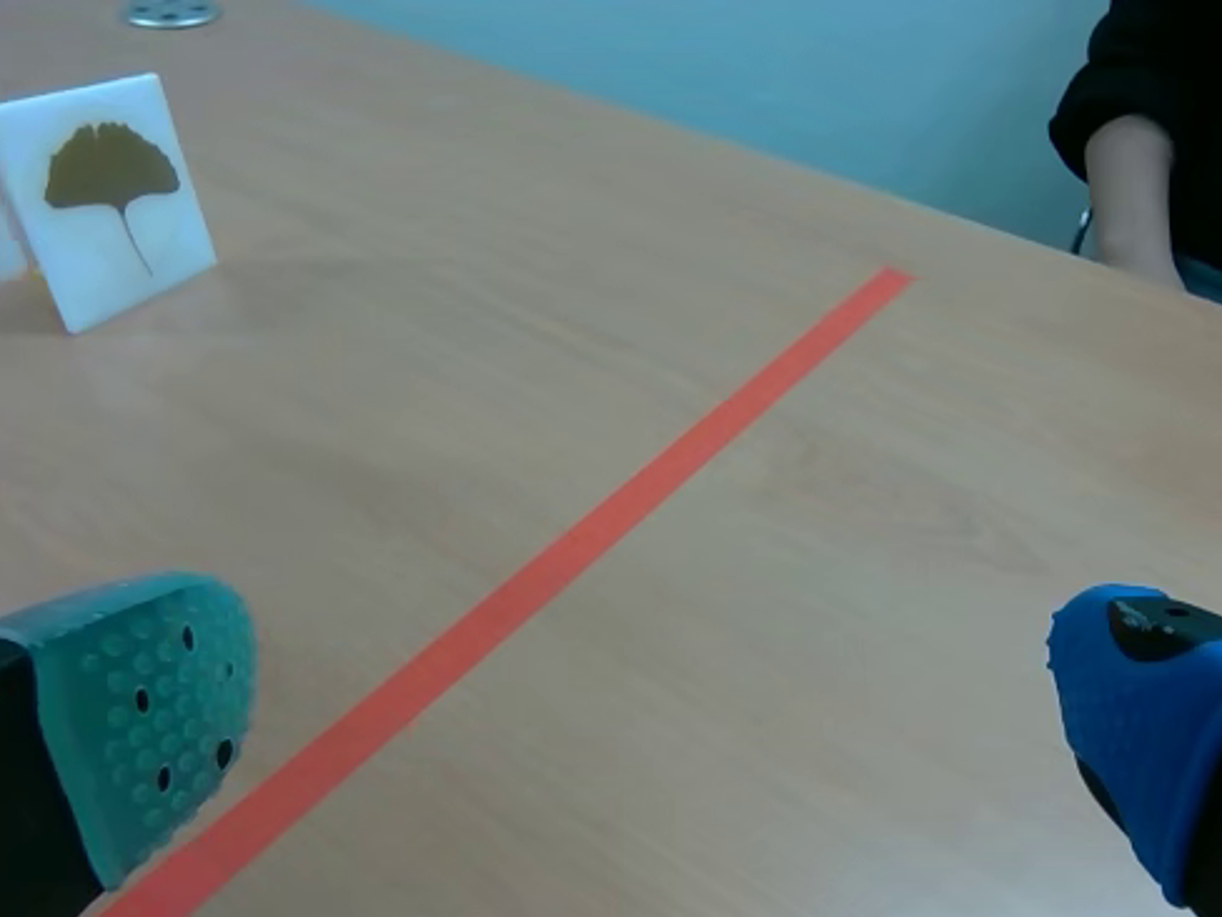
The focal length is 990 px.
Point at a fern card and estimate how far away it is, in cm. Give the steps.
Position in the image: (91, 169)
Opposite edges: (64, 93), (134, 302)
Size in pixels = sqrt((134 - 64)^2 + (302 - 93)^2) = 220 px
Physical size: about 10.0 cm
Depth = focal length * physical size / size in pixels = 990 * 10.0 / 220 = 45.0 cm
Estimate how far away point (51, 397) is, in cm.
45.2
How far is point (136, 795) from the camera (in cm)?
9.6
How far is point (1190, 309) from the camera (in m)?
0.561
